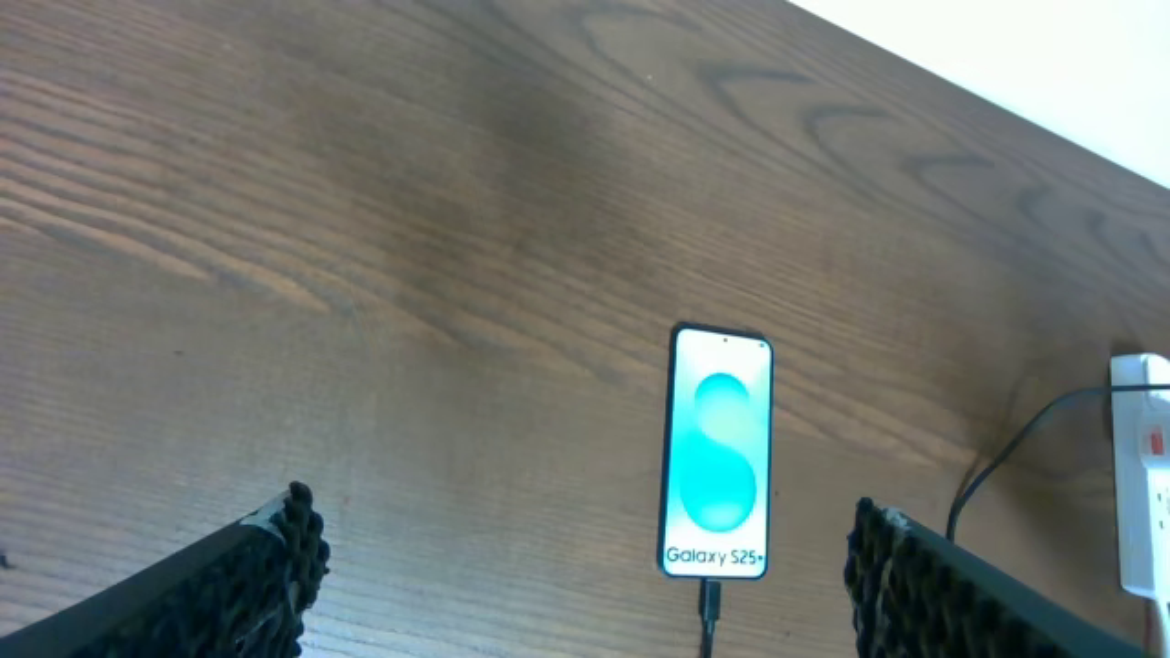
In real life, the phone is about 158 mm long.
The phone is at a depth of 386 mm.
